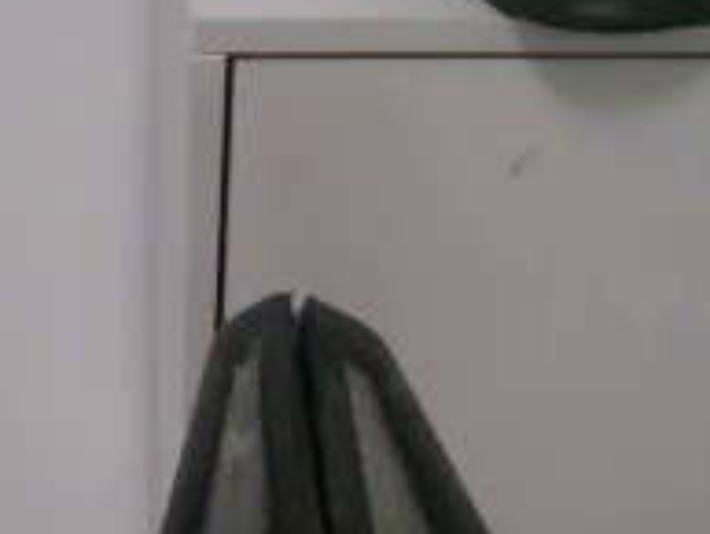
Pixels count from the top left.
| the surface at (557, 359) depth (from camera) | 435 millimeters |
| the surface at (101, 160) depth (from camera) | 691 millimeters |
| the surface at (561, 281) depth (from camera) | 415 millimeters |
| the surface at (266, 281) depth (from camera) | 386 millimeters |
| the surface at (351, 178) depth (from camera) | 372 millimeters |
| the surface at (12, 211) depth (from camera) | 698 millimeters |
